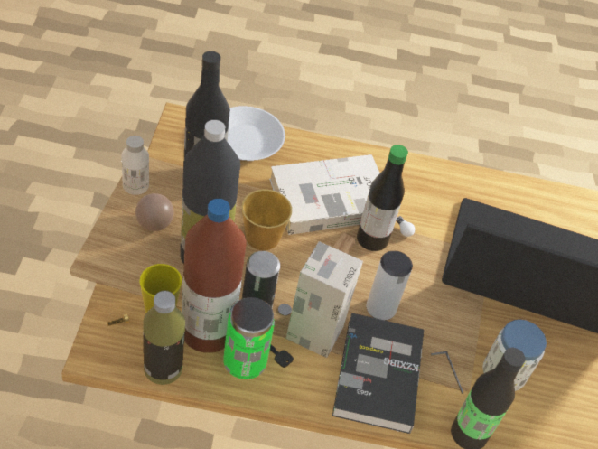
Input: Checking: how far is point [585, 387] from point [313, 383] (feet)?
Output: 1.5
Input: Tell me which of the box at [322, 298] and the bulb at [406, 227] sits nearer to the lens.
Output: box
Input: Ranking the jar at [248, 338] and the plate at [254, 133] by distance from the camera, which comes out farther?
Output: plate
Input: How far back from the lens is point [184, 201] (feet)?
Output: 4.7
